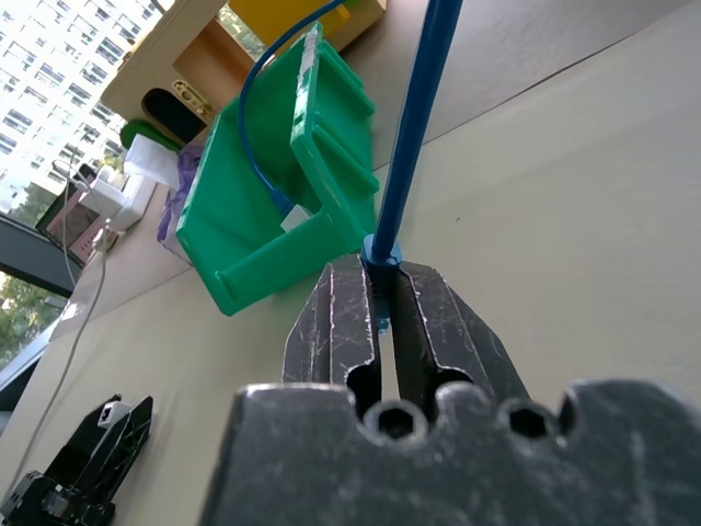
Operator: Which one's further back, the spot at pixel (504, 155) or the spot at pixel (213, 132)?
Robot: The spot at pixel (213, 132) is the farther one.
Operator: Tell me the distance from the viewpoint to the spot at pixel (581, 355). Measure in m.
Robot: Approximately 0.154 m.
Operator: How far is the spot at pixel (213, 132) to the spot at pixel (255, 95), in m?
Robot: ~0.047 m
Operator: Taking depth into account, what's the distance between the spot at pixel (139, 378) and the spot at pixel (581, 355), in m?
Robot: I get 0.380 m.
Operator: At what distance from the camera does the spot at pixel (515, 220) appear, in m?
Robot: Around 0.204 m.
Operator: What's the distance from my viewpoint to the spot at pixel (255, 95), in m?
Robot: The depth is 0.351 m.
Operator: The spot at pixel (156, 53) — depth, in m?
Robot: I'd estimate 0.449 m.
